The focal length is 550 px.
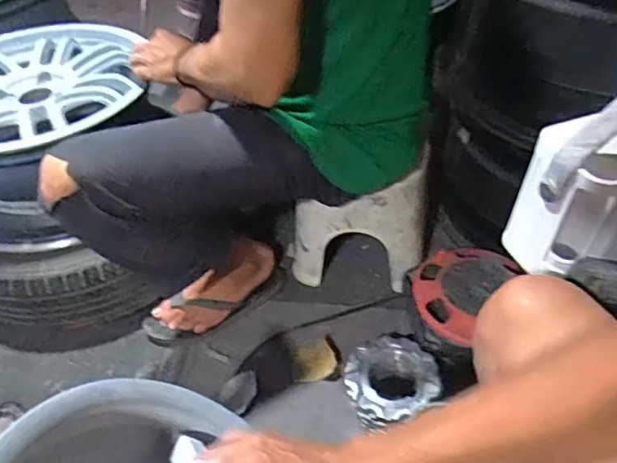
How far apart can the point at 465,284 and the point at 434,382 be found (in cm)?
16.4

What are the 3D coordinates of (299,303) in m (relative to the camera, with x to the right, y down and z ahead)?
(-0.016, 0.127, 0.963)

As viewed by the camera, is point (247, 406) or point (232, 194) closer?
point (232, 194)

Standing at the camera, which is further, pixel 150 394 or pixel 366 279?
pixel 366 279

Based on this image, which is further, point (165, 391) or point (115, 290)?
point (115, 290)

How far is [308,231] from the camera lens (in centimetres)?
92.7

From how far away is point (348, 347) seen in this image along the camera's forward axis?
0.902 m

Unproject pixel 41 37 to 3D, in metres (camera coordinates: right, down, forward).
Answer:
(-0.490, -0.356, 0.986)

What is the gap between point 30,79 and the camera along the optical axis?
923 millimetres

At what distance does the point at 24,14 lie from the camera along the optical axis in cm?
113.0

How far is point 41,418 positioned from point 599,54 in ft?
2.400

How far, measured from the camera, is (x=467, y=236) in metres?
1.037

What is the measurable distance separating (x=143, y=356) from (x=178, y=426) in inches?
15.88

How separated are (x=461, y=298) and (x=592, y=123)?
39.3 centimetres

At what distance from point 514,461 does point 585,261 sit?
258 mm

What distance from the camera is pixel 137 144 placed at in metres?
0.608

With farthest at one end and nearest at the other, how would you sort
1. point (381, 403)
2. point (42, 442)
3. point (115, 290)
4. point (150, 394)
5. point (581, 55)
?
point (115, 290) → point (381, 403) → point (581, 55) → point (150, 394) → point (42, 442)

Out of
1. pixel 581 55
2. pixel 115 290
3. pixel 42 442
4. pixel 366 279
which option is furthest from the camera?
pixel 366 279

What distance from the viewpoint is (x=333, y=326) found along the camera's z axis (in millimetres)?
916

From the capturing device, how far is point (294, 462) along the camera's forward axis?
1.380 ft

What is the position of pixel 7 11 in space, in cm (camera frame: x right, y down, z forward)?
(-62.5, -45.8, 111.6)

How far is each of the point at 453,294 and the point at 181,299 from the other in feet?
1.481

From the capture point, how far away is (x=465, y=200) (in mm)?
1011
